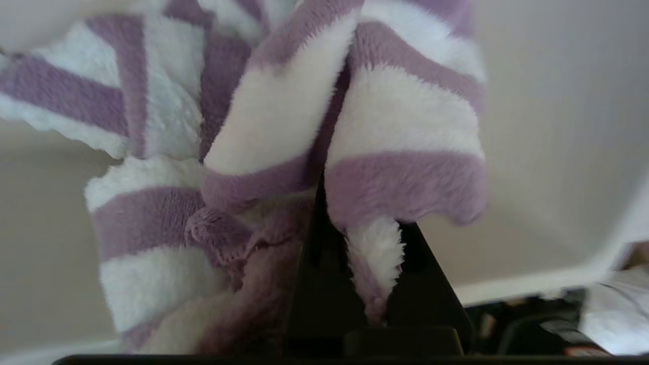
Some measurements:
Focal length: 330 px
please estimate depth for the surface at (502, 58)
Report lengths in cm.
Approximately 19.7 centimeters.
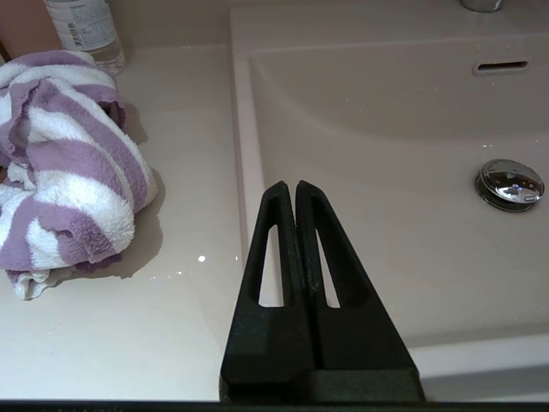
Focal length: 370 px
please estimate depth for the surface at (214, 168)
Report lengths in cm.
Approximately 36.5 centimeters.
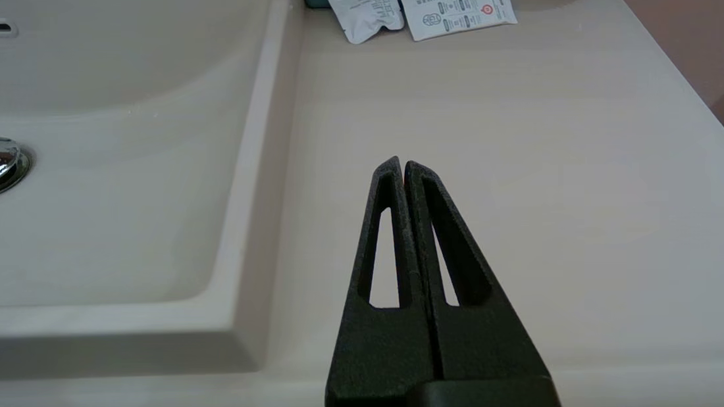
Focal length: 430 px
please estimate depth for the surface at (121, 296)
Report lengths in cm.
Approximately 31.7 centimeters.
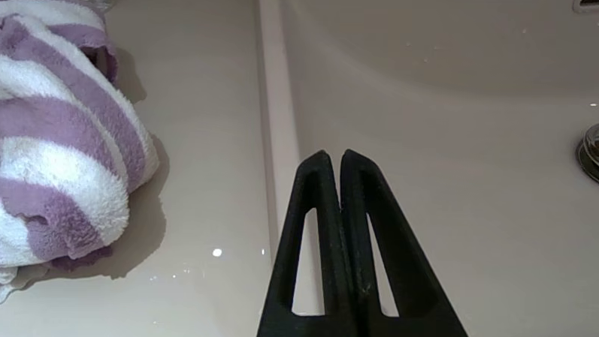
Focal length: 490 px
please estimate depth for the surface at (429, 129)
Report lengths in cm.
Approximately 41.9 centimeters.
